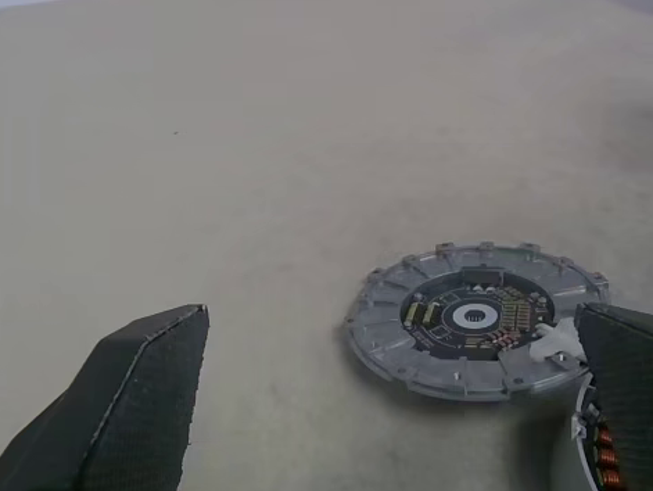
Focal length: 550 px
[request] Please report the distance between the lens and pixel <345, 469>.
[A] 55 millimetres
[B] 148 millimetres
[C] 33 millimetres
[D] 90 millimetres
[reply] B
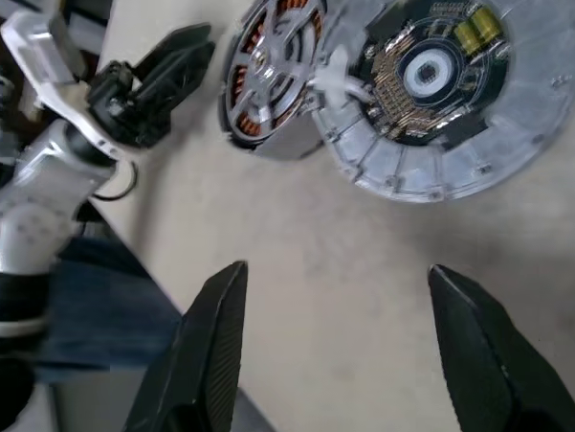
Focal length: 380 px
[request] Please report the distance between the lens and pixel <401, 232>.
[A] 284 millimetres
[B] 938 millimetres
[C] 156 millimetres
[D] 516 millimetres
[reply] C
